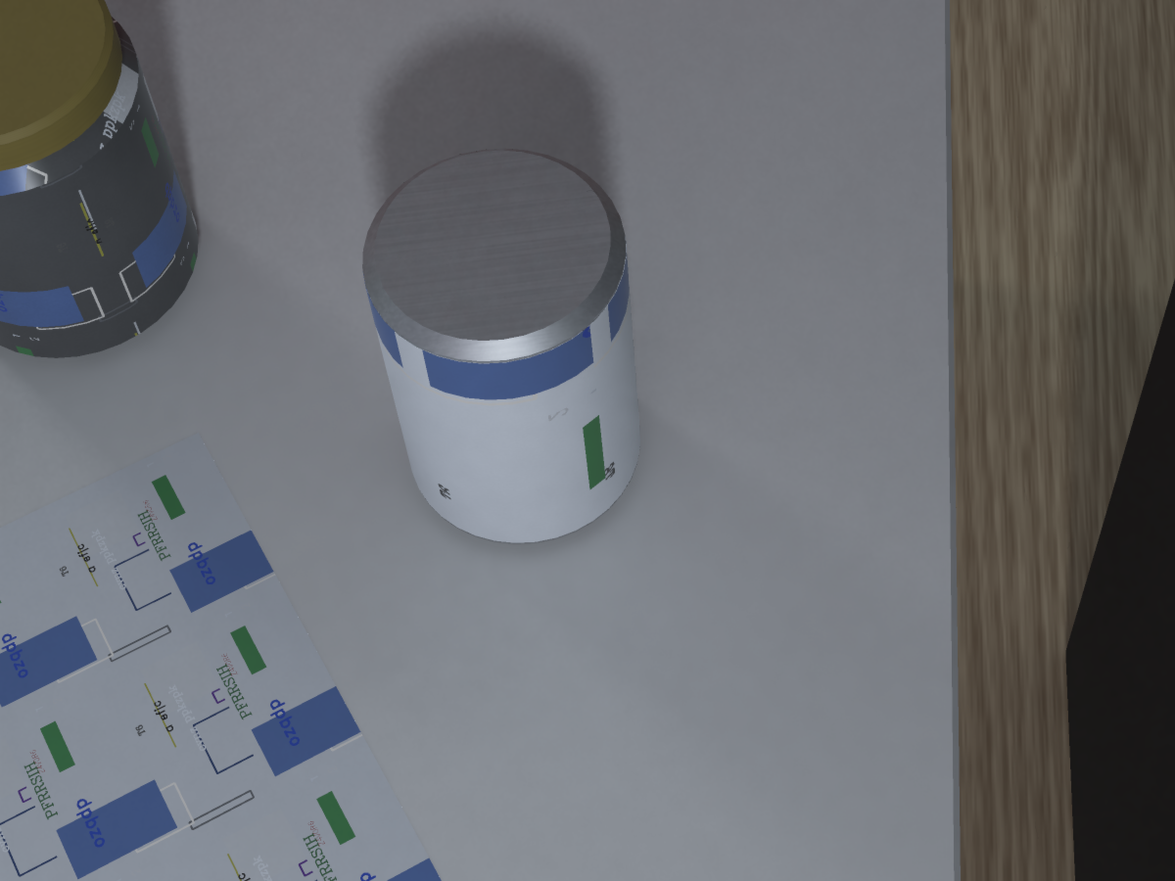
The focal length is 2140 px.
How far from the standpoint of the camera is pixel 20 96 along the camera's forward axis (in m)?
0.631

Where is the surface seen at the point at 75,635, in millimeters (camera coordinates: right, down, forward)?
(-158, 60, 661)

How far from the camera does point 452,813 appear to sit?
0.623 m

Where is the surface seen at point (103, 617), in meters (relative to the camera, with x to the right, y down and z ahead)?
(-0.150, 0.055, 0.664)

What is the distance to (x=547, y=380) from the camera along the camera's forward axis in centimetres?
59.1

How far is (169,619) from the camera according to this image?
0.662 metres

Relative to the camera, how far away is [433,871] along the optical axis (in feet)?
2.014

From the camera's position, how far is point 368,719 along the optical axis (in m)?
0.641

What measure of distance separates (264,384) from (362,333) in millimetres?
37

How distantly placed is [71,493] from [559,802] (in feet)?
0.632

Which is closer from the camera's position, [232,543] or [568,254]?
[568,254]

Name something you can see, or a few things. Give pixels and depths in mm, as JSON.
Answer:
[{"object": "can", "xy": [507, 342], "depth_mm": 577}]

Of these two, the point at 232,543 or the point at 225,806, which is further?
the point at 232,543

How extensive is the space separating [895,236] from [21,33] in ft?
0.955

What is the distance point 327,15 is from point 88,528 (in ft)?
0.739

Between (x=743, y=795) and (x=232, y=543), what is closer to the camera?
(x=743, y=795)

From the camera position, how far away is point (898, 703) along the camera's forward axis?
2.077ft

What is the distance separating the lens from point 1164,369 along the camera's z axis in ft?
3.476
